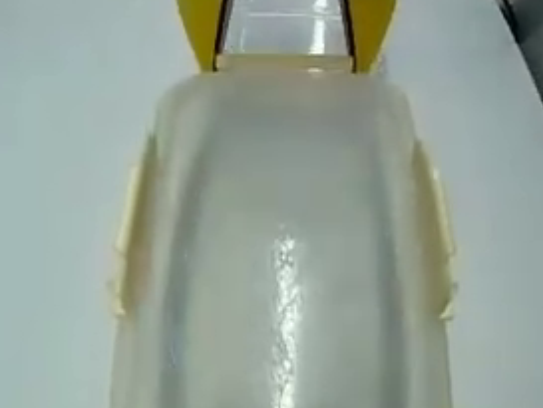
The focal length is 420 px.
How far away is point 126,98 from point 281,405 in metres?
0.23

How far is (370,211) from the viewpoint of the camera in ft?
0.47

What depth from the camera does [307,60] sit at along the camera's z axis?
180mm

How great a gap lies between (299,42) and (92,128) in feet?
0.51

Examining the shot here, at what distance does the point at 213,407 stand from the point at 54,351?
11.6 cm

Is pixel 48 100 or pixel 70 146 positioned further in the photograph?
pixel 48 100

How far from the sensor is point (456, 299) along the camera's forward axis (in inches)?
7.45

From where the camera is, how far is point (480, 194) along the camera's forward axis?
0.733 feet

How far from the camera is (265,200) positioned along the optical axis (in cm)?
14.8

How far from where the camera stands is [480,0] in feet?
1.17

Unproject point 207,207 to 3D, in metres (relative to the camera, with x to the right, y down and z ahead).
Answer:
(-0.022, 0.001, 0.147)

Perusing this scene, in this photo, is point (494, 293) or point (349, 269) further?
point (494, 293)

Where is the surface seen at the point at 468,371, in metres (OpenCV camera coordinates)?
(0.092, 0.074, 0.170)

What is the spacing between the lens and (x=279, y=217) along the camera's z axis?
0.14m

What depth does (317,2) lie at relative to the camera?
0.33m

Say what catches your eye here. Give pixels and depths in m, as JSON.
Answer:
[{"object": "lidded container", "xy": [281, 315], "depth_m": 0.127}]

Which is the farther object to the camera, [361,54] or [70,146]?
[70,146]

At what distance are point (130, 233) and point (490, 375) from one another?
169 mm
